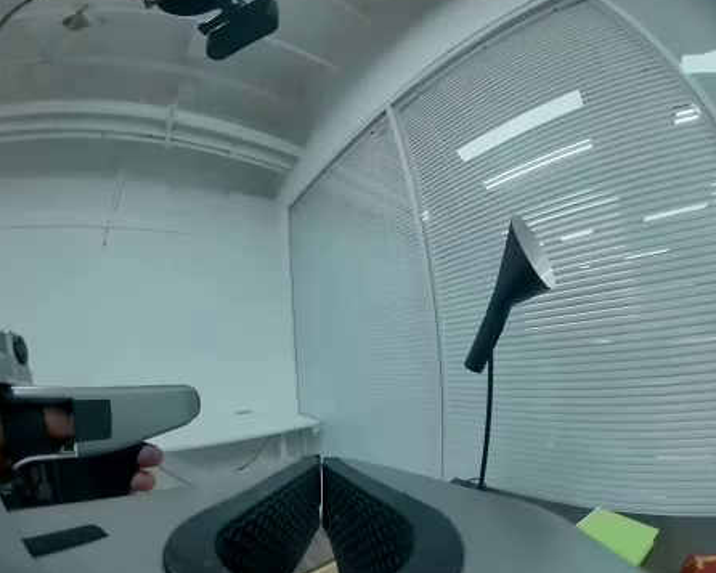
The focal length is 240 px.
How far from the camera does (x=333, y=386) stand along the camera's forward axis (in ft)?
4.11

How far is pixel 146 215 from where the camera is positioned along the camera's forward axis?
1.37 metres

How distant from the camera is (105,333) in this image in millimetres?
984

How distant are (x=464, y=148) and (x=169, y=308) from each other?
1749mm

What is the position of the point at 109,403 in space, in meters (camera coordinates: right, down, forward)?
(-0.119, 0.051, 0.071)

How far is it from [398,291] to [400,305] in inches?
2.39

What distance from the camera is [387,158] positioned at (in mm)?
1148

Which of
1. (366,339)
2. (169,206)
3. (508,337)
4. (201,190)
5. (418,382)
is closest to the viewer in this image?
(508,337)

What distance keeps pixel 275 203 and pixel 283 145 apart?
0.50 meters

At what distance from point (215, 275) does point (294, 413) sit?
1.11 m

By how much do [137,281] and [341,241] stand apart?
132.8 centimetres

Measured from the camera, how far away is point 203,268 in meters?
1.48

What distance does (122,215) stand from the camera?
126.2 cm

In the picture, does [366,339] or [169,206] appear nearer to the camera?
[366,339]

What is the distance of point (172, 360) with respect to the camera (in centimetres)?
116.7

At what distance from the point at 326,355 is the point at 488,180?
111.5 cm

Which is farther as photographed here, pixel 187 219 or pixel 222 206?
pixel 222 206

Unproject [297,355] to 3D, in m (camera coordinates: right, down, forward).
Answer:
(-0.408, 0.465, 1.562)

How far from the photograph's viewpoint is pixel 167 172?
1.56m

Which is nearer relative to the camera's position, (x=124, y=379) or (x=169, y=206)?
(x=124, y=379)

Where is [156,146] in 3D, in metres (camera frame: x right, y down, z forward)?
(-1.607, -1.285, 1.558)

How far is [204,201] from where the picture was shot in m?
1.66

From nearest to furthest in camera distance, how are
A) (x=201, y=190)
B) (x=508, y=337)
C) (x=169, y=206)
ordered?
(x=508, y=337)
(x=169, y=206)
(x=201, y=190)
